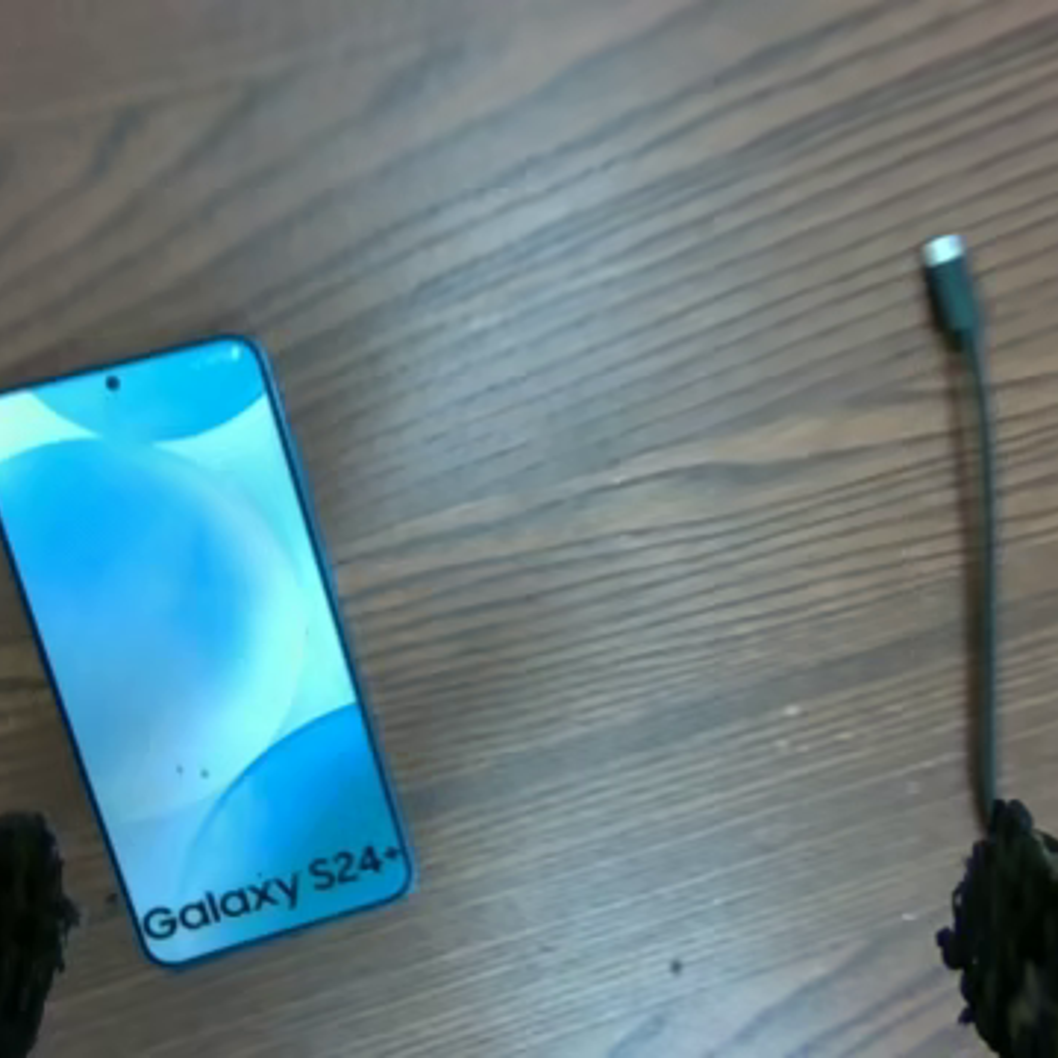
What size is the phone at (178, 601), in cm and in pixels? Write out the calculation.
Real size ~ 15.4 cm
Edge pixels: (109, 369), (278, 932)
Size in the image = sqrt((278 - 109)**2 + (932 - 369)**2) = 588 px
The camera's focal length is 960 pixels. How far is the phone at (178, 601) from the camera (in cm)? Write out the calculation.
Distance = focal length * real size / size in the image = 960 * 15.4 / 588 = 25.1 cm
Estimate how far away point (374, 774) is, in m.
0.256
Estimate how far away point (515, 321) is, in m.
0.259
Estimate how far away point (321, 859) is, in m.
0.256
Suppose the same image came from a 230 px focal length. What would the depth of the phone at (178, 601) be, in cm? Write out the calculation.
Distance = focal length * real size / size in the image = 230 * 15.4 / 588 = 6.0 cm
